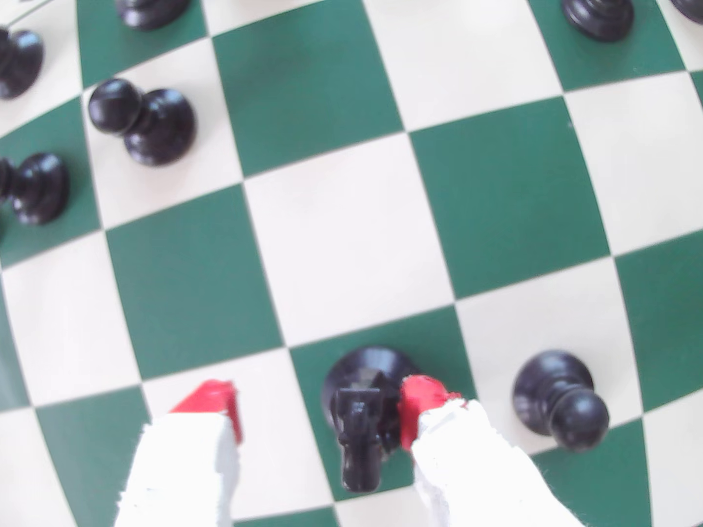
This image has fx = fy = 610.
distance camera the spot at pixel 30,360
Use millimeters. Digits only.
134
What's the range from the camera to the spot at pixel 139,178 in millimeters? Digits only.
131
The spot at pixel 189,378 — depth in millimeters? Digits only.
129
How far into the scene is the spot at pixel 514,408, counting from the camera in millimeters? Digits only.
120
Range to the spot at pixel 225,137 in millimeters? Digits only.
129
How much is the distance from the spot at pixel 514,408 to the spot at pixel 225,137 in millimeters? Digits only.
86
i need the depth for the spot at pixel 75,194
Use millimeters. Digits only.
133
